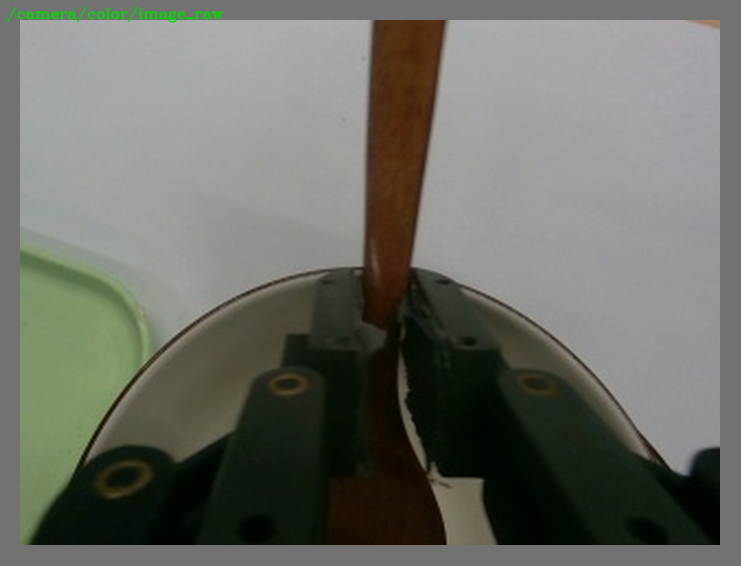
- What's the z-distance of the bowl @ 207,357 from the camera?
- Close to 10.1 centimeters.
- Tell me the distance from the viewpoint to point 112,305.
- Looks like 16.4 centimeters.
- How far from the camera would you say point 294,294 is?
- 8.8 centimeters.
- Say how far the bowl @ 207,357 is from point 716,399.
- approx 18.3 centimeters
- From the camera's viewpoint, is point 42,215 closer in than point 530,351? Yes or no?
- No
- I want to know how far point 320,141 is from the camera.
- I'd say 20.5 centimeters.
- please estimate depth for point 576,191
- Close to 20.8 centimeters.
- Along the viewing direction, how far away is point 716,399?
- Close to 18.1 centimeters.
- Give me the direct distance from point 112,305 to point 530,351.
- About 14.1 centimeters apart.
